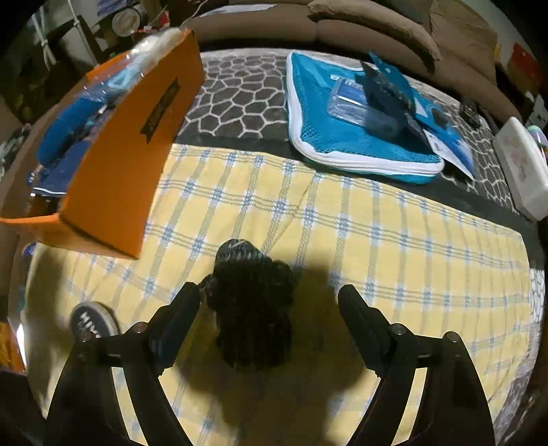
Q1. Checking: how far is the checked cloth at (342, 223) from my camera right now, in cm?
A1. about 16.3 cm

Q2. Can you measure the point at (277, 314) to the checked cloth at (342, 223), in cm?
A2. about 8.6 cm

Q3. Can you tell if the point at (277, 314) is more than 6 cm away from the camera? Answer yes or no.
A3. yes

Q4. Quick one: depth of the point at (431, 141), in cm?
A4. about 17.0 cm

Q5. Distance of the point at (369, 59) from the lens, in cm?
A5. about 30.4 cm

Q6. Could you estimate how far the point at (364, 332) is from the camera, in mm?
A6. about 74 mm

